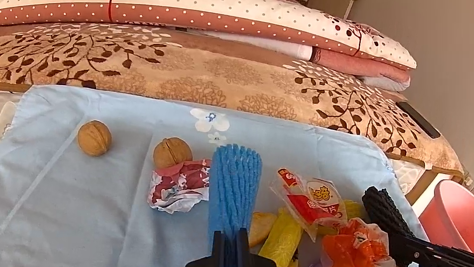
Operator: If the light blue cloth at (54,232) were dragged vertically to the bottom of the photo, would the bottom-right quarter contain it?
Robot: no
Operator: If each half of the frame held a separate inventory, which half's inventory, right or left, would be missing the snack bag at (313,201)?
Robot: left
